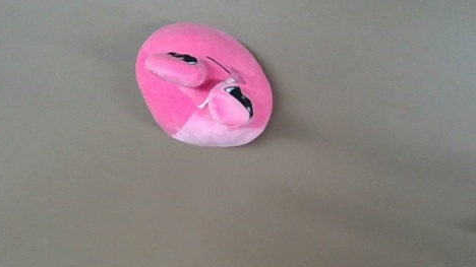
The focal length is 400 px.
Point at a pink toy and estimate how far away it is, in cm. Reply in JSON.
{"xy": [204, 88], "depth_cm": 42.9}
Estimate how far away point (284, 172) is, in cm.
60.3
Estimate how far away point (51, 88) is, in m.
0.593
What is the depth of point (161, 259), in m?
0.668
